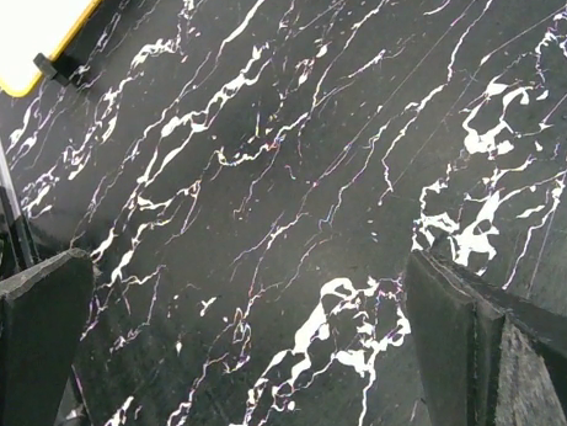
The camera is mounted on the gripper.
straight-line distance the surface at (338, 81) to the surface at (263, 26) - 0.10 metres
depth at the surface at (265, 404) - 0.30 metres
the surface at (228, 229) camera range - 0.36 metres
the surface at (549, 180) depth value - 0.24 metres
the surface at (362, 288) camera distance - 0.29 metres
the surface at (263, 26) distance from viewpoint - 0.40 metres
